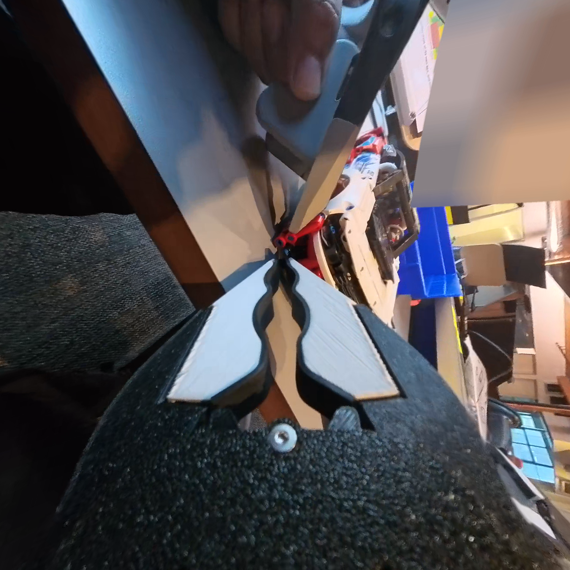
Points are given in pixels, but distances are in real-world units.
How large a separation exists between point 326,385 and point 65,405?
1.128ft

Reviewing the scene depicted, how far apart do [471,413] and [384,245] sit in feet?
1.404

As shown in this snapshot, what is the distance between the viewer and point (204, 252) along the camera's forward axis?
116 mm

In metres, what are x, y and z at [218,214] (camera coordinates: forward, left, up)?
(0.127, 0.035, 0.037)

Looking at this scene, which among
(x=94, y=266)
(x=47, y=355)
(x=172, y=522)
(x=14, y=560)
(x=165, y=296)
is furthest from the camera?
(x=165, y=296)

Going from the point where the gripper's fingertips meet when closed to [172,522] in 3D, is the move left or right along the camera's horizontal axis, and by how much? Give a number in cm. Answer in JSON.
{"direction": "left", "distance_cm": 1.9}

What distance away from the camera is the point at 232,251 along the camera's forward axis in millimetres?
131

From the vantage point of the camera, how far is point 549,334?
4.744 meters

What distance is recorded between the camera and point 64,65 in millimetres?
92

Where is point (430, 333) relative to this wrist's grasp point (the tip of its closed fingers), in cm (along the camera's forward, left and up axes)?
(36.1, -31.2, -11.8)

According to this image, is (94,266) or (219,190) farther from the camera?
(94,266)

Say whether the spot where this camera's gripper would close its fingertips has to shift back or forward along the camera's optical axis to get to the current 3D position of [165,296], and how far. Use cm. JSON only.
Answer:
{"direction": "forward", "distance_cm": 63.9}

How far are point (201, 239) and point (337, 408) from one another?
93 mm

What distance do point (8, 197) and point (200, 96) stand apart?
0.190m

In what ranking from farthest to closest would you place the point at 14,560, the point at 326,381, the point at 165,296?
the point at 165,296 > the point at 14,560 > the point at 326,381

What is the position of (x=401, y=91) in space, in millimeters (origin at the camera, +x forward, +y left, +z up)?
(467, -228, 377)

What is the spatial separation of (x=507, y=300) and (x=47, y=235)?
214.2 cm

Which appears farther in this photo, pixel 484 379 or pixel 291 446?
pixel 484 379

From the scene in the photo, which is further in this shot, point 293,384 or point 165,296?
point 165,296

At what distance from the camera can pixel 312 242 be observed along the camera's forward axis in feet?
0.508

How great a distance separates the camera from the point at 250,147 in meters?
0.156

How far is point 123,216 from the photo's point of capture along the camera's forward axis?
0.724 meters

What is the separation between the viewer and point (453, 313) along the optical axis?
1.707 ft

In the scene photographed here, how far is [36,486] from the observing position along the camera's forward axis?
0.417 ft

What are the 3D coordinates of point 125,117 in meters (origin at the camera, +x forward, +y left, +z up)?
(0.095, 0.063, 0.066)

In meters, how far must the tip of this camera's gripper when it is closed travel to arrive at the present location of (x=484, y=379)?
0.557

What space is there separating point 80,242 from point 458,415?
82.9 centimetres
